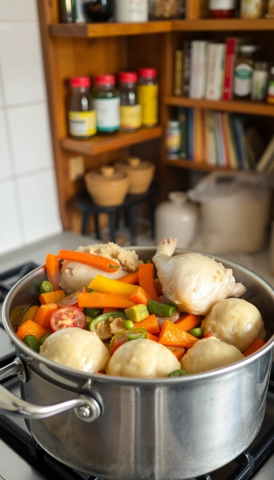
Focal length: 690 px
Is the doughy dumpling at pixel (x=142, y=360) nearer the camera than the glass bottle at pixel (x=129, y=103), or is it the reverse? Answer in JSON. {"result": "doughy dumpling"}
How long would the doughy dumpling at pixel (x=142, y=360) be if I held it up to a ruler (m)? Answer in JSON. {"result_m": 0.070}
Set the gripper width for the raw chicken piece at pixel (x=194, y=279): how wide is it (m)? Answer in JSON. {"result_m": 0.064}
